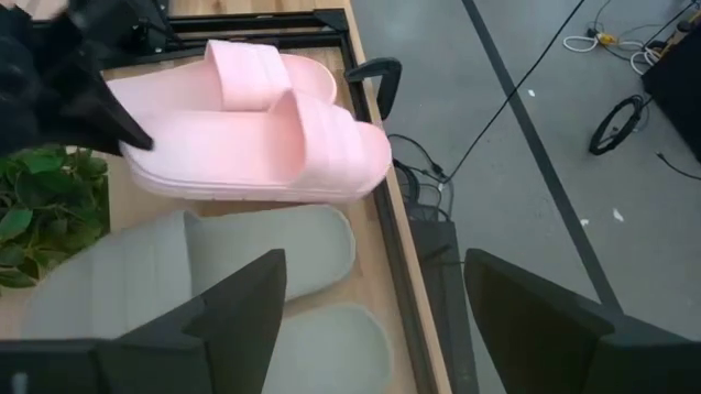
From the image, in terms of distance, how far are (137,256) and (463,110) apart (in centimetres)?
176.1

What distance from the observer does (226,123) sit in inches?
13.10

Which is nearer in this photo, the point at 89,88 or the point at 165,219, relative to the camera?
the point at 89,88

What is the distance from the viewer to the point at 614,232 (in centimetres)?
155.9

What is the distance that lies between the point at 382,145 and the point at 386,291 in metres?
0.206

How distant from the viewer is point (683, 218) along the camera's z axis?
163.2 cm

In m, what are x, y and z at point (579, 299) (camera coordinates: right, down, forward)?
(0.047, 0.021, 0.072)

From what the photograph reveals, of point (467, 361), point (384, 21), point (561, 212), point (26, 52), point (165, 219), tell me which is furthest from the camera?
point (384, 21)

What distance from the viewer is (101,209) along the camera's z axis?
0.405 meters

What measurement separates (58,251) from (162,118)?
20.4cm

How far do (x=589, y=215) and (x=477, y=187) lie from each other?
1.697ft

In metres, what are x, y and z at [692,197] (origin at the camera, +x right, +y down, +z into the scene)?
(1.626, 0.003, 1.691)

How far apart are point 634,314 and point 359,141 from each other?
161.6cm

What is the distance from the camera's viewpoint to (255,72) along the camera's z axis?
35.0 cm

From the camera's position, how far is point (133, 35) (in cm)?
58.8

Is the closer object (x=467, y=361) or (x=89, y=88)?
(x=89, y=88)

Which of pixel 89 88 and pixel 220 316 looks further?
pixel 89 88

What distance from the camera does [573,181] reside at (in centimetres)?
166.0

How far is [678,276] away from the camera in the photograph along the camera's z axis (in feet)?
4.916

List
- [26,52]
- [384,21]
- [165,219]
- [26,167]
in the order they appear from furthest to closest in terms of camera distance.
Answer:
[384,21]
[26,167]
[165,219]
[26,52]

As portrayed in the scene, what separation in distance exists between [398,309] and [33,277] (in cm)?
41.1

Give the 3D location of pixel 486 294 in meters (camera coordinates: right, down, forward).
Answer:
(0.036, 0.026, 0.093)

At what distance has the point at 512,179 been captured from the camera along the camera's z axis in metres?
1.628
